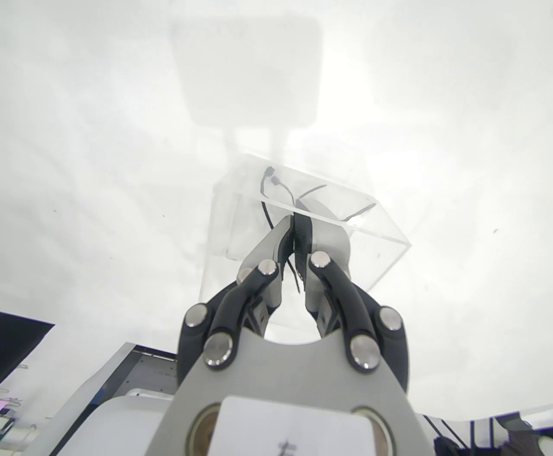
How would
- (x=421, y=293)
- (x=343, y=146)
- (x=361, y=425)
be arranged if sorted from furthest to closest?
(x=421, y=293), (x=343, y=146), (x=361, y=425)

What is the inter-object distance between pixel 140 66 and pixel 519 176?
0.213 meters

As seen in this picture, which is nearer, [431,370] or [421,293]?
[421,293]

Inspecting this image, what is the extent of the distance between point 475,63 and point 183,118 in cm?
14.4

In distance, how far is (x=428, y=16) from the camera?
80 mm

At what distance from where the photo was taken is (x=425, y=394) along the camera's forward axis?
11.43 inches

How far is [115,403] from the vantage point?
0.268 m

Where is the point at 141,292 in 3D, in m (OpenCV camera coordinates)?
(-0.145, 0.076, 0.184)

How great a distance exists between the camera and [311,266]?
3.43 inches

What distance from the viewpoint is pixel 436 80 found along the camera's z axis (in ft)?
0.300

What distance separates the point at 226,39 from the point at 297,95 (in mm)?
38

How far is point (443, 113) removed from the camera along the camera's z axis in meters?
0.099

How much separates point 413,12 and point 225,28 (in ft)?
0.261

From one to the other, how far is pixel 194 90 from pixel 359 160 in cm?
9.5

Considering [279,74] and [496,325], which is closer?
[279,74]

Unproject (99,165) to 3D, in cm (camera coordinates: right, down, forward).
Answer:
(-11.9, -3.0, 11.8)

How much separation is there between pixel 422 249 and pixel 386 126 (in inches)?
3.86

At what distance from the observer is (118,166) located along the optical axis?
0.389 feet

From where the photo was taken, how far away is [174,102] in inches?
3.90

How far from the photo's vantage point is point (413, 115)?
9.9 cm

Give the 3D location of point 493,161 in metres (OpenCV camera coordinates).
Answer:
(0.114, -0.030, 0.110)

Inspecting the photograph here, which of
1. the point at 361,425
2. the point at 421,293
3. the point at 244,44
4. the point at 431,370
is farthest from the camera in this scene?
the point at 431,370

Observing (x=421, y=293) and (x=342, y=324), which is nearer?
(x=342, y=324)
